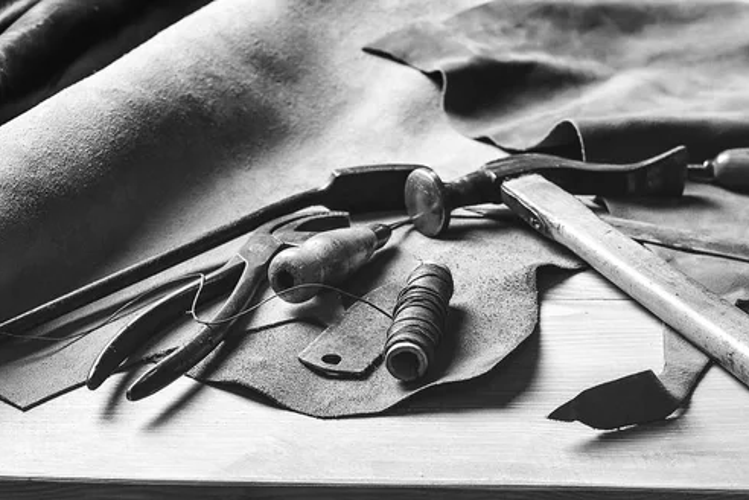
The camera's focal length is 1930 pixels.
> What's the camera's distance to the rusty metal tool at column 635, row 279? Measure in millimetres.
1068
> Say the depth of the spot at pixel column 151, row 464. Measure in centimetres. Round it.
95
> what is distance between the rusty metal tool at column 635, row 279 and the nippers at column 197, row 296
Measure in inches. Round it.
10
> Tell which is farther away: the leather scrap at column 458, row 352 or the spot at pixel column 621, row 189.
spot at pixel column 621, row 189
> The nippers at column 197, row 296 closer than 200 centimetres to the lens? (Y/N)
Y
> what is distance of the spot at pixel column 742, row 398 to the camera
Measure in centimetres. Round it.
98
